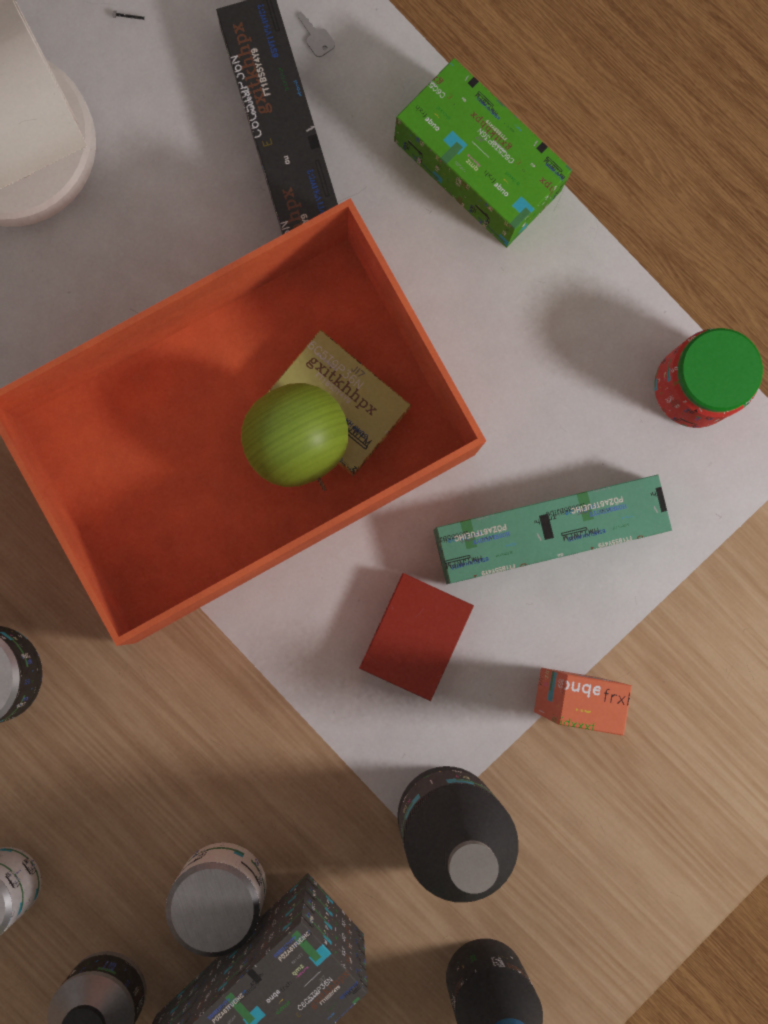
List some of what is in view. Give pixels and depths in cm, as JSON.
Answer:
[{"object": "bottle", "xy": [456, 835], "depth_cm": 118.8}, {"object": "can", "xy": [216, 900], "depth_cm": 130.6}]

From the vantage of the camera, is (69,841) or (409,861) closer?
(409,861)

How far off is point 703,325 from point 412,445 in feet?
3.268

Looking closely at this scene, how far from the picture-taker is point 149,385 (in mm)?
1444

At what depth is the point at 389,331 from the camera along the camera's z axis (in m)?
1.450

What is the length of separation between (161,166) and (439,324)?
250 millimetres

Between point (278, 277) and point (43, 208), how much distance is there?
18.6 cm

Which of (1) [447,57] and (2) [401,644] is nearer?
(2) [401,644]

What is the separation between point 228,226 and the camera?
1.455 metres

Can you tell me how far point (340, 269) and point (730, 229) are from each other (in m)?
1.033

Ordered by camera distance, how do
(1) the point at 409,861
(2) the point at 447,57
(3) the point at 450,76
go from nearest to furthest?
(1) the point at 409,861 < (3) the point at 450,76 < (2) the point at 447,57

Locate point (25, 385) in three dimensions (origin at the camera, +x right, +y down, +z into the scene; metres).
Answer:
(-0.257, -0.091, 1.335)

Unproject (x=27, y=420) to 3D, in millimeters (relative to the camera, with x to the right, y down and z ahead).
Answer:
(-275, -71, 1440)

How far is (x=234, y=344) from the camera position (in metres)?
1.447

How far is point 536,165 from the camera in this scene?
1389 mm

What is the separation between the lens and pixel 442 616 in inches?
55.50

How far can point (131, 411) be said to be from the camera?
4.732ft

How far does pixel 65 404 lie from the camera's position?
1442 mm
